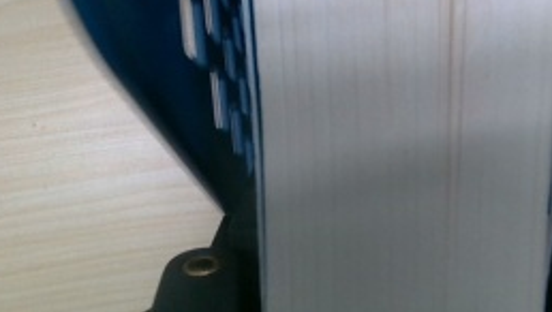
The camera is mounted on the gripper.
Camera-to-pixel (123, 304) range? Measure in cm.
30.4 centimetres
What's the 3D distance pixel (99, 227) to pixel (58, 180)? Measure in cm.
3.9 centimetres
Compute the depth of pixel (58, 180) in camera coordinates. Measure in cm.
30.9 centimetres
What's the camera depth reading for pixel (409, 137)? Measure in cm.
6.0 centimetres
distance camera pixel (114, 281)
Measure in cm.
30.5 centimetres
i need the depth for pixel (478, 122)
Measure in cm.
5.9 centimetres
